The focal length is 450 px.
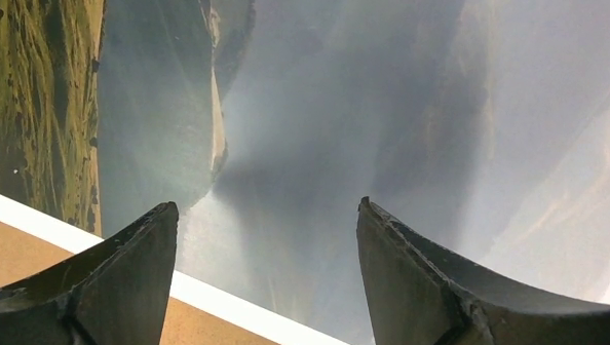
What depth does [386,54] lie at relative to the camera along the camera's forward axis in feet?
0.494

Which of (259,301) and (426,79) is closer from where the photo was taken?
(426,79)

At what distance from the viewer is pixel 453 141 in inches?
6.06

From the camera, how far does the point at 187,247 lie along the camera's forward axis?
0.585ft

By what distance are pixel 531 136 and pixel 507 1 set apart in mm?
44

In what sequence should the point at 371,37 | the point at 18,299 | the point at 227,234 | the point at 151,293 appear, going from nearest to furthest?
1. the point at 18,299
2. the point at 151,293
3. the point at 371,37
4. the point at 227,234

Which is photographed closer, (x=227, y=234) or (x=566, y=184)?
(x=566, y=184)

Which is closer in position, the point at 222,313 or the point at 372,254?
the point at 372,254

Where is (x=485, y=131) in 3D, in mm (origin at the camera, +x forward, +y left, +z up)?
(152, -59, 14)

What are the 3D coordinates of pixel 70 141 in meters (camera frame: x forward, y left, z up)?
(0.175, 0.096, 0.013)

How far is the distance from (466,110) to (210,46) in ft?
0.301

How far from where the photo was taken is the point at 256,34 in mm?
155

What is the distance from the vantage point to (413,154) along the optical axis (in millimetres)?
157

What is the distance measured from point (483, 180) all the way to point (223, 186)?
93 millimetres

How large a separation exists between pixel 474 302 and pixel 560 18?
4.37 inches

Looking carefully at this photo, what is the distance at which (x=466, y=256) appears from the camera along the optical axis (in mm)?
162

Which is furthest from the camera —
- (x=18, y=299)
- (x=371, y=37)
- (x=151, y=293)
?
(x=371, y=37)

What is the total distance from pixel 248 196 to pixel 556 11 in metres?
0.118

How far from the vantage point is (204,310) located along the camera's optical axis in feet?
0.604

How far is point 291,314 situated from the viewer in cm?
17.9

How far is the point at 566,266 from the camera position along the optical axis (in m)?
0.158

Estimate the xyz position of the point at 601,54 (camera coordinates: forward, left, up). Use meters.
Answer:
(0.141, -0.090, 0.036)

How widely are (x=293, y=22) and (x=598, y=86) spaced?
99 mm
